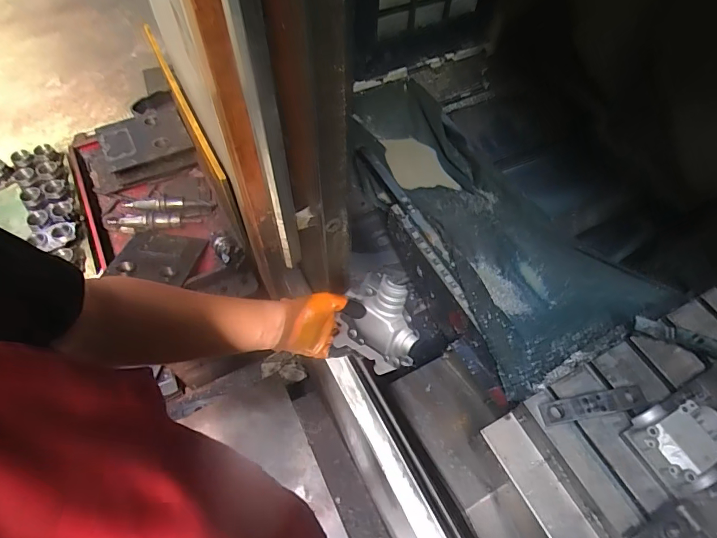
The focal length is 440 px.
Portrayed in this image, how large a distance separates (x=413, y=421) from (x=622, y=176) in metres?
1.45

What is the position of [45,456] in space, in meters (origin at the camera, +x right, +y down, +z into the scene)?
(-0.171, 0.102, 0.239)

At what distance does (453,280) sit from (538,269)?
9.13 inches

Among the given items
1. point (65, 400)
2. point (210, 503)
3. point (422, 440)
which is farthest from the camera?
point (422, 440)

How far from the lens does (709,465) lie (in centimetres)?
73.1

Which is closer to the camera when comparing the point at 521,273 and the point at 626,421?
the point at 626,421

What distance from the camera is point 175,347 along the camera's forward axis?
54.1 cm

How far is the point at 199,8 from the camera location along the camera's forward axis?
0.53m

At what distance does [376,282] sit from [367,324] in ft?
0.23

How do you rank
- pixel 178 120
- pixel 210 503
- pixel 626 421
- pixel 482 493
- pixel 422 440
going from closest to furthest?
pixel 210 503
pixel 626 421
pixel 482 493
pixel 422 440
pixel 178 120

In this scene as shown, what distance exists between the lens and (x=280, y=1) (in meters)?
0.52

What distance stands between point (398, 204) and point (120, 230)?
82.9 cm

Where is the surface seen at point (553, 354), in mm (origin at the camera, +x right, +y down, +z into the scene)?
(437, 192, 983)

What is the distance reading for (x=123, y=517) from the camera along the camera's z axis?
0.877ft

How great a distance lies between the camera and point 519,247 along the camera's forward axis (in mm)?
1196

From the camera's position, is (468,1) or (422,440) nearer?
(422,440)

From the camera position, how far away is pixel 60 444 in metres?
0.25

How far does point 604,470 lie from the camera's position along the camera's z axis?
0.78 m

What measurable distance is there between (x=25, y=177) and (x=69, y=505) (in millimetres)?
2532

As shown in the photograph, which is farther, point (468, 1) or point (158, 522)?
point (468, 1)

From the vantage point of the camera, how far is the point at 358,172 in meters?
1.30

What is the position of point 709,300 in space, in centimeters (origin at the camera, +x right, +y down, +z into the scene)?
(76.8, 6.9, 96.1)

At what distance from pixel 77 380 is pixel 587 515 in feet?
2.79
